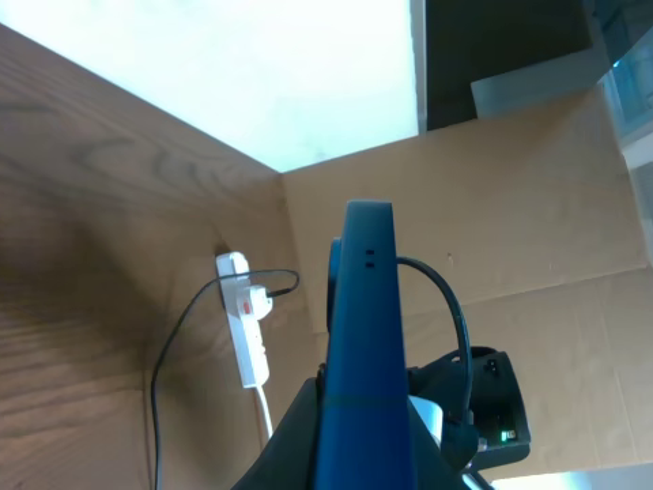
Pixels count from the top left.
Checking: how far is the surface at (271, 452) from my camera right now in cm? Answer in a sentence.
From the viewpoint of this photo, the surface at (271, 452) is 6.4 cm away.
Could you figure out which of the surface at (509, 336) and the surface at (49, 447) is farther away? Answer in a sentence.
Comparing how far the surface at (509, 336) and the surface at (49, 447) are from the camera, the farther is the surface at (509, 336).
What distance separates the surface at (153, 135) from the camera in cm? Answer in a sentence.
The depth of the surface at (153, 135) is 59.6 cm.
Is the distance from the camera to the surface at (214, 149) smaller than the distance from the camera to the surface at (431, 139)?
yes
